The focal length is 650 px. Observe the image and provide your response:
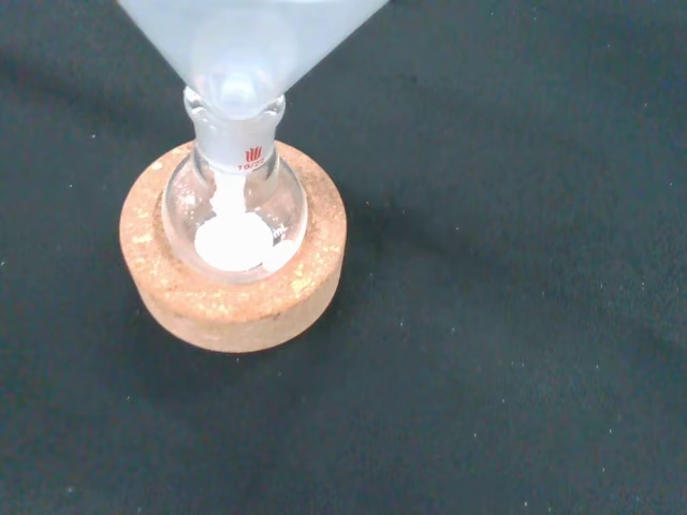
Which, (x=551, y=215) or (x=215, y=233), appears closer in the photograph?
(x=215, y=233)

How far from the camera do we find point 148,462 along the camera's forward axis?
22.0 cm

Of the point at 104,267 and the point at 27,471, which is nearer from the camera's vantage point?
the point at 27,471

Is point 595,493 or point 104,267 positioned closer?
point 595,493

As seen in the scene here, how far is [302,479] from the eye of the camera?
0.22 m

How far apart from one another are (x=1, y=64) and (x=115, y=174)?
8.0 cm

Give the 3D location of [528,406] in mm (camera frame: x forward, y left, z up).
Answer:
(243, -67, -54)

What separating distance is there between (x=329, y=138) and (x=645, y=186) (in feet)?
0.47

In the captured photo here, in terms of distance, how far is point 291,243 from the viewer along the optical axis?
22.8 cm

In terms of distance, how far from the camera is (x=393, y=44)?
32.6cm

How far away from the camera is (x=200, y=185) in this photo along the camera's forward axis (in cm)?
20.8

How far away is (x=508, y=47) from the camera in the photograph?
333mm

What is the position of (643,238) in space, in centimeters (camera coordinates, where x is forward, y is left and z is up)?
(28.4, -12.8, 0.9)

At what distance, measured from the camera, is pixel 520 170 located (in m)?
0.30

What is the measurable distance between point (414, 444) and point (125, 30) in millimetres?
230

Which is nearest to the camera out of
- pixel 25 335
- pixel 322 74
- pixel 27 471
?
pixel 27 471

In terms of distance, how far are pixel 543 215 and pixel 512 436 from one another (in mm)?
99

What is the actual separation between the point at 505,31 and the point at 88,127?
20.8 centimetres

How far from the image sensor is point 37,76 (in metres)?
0.29

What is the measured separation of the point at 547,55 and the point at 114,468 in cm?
27.3

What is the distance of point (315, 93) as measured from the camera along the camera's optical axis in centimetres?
30.5

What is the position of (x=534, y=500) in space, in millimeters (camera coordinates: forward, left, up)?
(227, -64, -83)

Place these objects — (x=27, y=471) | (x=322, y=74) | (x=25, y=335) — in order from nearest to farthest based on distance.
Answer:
1. (x=27, y=471)
2. (x=25, y=335)
3. (x=322, y=74)
